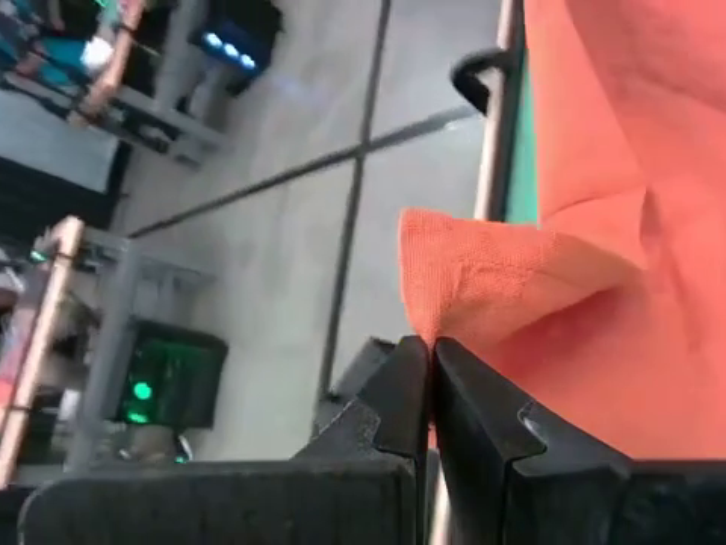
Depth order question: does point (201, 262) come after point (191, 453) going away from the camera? Yes
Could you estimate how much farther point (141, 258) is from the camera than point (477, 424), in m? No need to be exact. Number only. 2.9
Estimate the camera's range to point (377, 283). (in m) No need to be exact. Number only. 2.1
